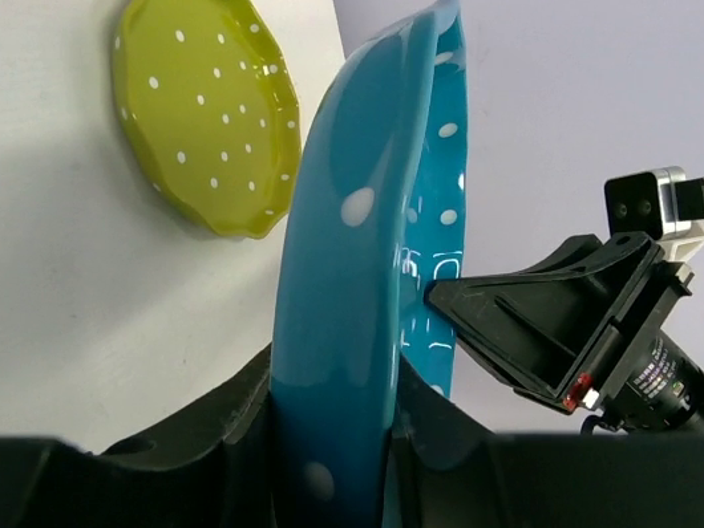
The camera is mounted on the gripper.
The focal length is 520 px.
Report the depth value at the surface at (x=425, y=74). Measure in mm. 112 millimetres from the camera.
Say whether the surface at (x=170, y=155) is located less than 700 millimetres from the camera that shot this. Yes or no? Yes
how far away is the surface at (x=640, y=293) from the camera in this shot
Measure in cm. The camera is 26.0 centimetres from the surface at (x=640, y=293).
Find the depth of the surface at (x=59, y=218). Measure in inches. It's 10.9 inches away.
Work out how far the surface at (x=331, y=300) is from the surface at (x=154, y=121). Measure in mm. About 282 millimetres apart.
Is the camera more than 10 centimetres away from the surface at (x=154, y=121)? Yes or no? Yes
